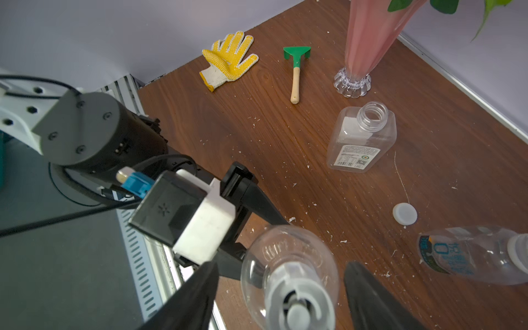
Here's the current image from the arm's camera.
Using top-left origin pixel coordinates, which of the pink vase or the white cap @ <404, 211> has the maximum vertical coordinate?
Answer: the white cap
If this photo were cut into a left photo and a right photo, which one, right or left, would the pink vase mostly fit into?
Answer: right
